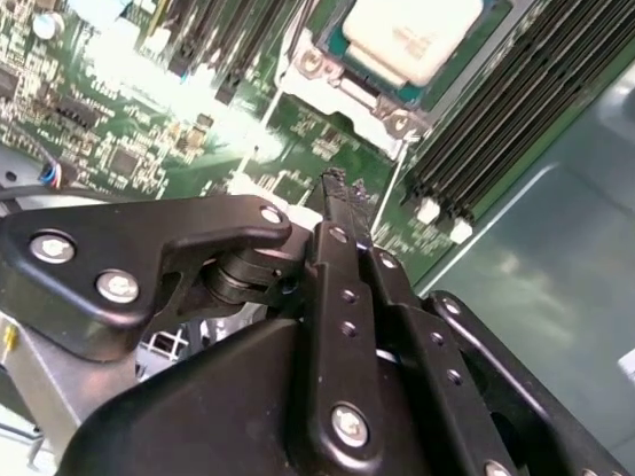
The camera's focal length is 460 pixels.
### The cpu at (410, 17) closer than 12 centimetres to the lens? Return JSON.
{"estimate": false}

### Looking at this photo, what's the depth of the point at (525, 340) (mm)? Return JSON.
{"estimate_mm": 179}

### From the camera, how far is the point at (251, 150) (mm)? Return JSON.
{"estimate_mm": 210}

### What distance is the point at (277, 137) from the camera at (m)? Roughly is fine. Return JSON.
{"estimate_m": 0.21}

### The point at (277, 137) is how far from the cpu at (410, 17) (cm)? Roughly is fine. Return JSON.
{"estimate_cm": 7}

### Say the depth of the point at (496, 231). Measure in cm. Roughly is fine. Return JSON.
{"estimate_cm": 22}

